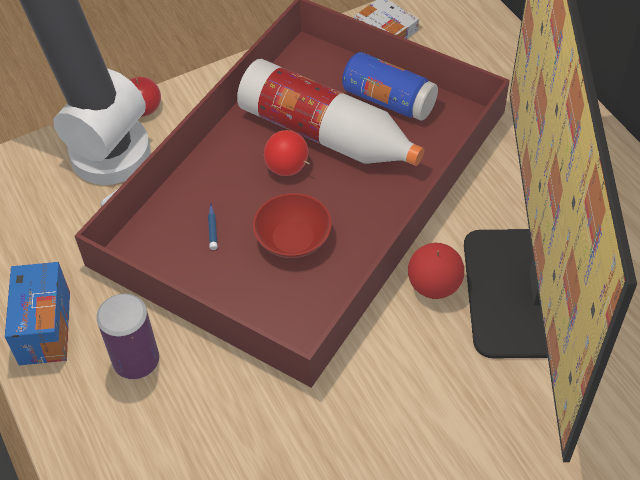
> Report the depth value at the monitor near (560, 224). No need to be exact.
approximately 128 cm
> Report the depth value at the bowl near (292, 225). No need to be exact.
approximately 162 cm
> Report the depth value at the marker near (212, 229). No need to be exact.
approximately 161 cm
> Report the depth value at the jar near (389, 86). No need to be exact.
approximately 171 cm
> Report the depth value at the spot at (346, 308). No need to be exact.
approximately 144 cm
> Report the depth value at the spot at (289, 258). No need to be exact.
approximately 158 cm
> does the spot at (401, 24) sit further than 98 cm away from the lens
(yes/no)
yes
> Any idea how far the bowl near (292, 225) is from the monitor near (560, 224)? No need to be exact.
approximately 47 cm
